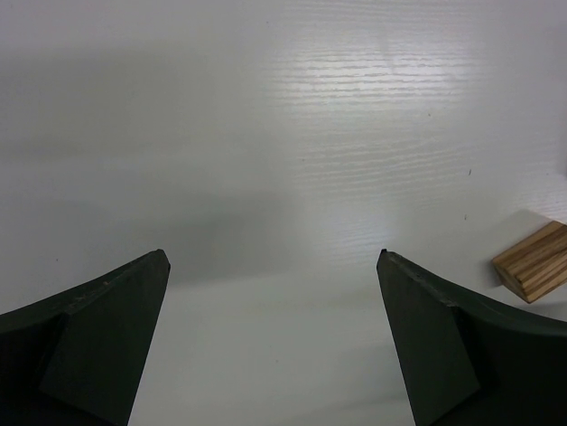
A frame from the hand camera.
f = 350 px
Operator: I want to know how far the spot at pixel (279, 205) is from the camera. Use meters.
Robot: 0.242 meters
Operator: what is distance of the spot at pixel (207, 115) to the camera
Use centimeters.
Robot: 21.7 centimeters
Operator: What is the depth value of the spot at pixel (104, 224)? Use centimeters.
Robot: 23.1 centimeters
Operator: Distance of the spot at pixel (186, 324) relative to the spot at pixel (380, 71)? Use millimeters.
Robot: 222 millimeters
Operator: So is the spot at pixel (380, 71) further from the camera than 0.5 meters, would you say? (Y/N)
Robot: N
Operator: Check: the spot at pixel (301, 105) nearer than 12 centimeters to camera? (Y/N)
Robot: N
